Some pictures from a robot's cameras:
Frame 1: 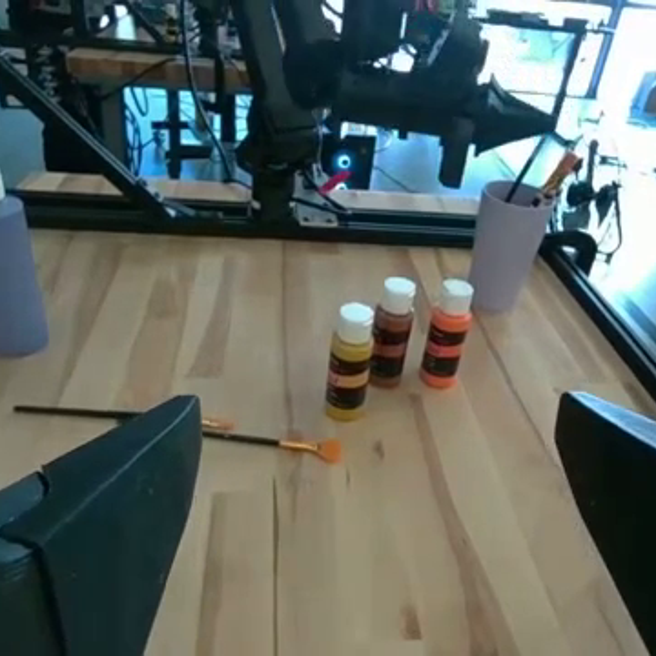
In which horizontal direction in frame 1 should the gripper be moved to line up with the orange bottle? right
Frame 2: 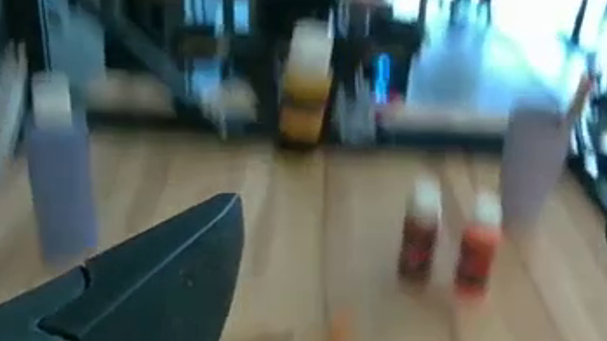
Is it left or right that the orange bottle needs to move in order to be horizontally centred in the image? left
